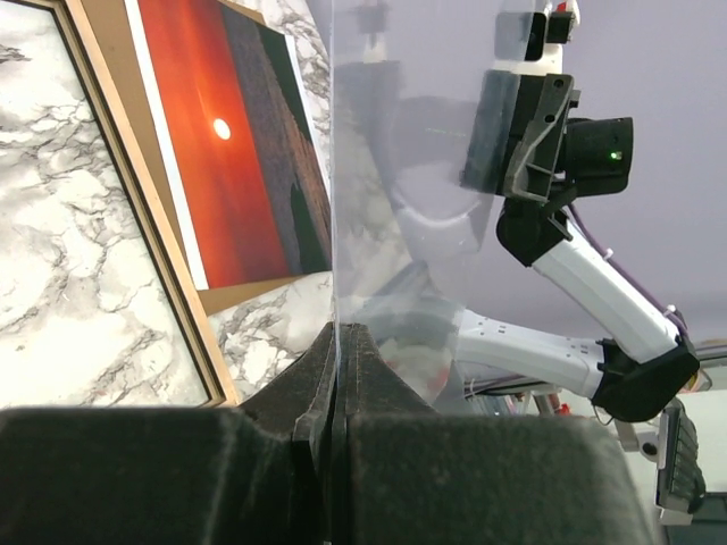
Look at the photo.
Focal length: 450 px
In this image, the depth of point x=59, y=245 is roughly 36.6 centimetres.
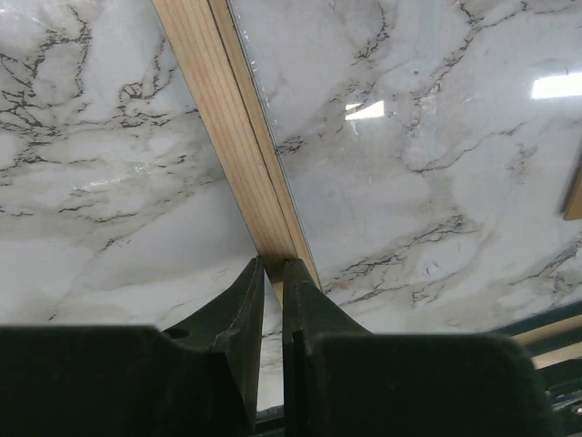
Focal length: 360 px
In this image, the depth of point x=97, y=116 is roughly 12.8 centimetres.
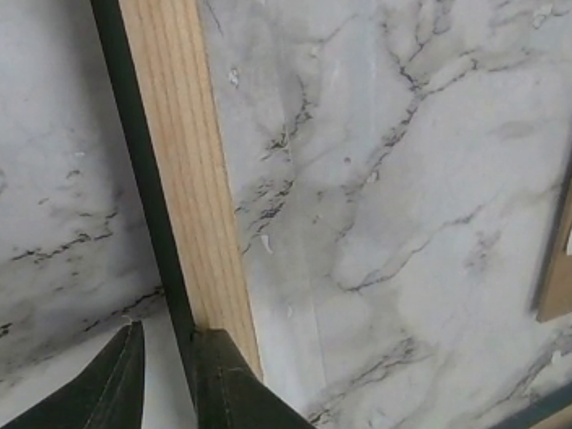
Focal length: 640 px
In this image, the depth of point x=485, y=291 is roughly 23.3 centimetres.
